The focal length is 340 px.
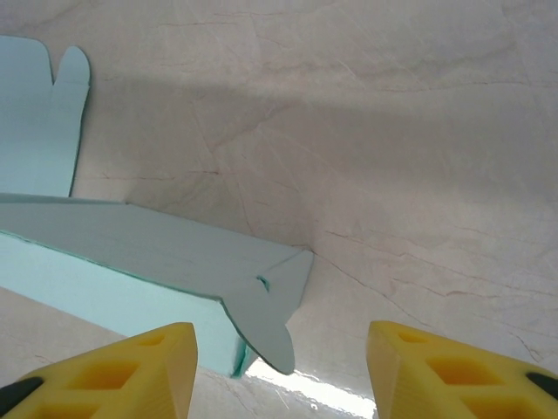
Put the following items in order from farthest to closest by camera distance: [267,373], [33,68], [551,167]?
[33,68]
[267,373]
[551,167]

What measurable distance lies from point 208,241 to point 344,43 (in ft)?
0.517

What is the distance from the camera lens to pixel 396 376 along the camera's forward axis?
72 mm

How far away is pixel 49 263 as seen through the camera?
0.447ft

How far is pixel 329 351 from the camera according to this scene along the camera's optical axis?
0.223 m

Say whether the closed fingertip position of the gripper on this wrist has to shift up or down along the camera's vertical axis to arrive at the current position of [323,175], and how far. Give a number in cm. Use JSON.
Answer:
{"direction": "up", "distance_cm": 5.8}

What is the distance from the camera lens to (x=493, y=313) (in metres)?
0.198

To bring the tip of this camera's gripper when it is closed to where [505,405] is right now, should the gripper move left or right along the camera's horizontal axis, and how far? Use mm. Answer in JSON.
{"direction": "right", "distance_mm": 37}

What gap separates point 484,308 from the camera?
200 millimetres

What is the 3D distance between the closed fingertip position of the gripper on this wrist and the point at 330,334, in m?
0.142

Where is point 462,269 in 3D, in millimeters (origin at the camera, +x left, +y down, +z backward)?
(-112, 35, -203)

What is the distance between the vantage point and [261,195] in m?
0.239

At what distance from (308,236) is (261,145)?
0.071 meters

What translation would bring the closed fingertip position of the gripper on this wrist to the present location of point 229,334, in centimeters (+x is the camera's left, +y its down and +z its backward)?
(1.9, 1.2, -3.7)

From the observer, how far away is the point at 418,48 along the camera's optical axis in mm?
215

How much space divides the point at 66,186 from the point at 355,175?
0.233 meters

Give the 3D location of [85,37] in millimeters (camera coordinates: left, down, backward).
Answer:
(160, -146, -286)

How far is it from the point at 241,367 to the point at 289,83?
0.601ft

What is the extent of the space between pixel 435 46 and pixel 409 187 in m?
0.089

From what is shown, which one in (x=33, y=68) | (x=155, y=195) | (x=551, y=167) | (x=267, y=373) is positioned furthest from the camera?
(x=33, y=68)

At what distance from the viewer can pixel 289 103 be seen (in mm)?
236

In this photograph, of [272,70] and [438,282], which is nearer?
[438,282]

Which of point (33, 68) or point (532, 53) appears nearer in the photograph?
point (532, 53)

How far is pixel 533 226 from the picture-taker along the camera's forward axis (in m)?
0.195

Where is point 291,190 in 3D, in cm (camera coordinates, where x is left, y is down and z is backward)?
(-1.1, -1.4, -23.3)

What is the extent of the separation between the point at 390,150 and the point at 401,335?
159 millimetres

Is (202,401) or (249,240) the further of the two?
(202,401)
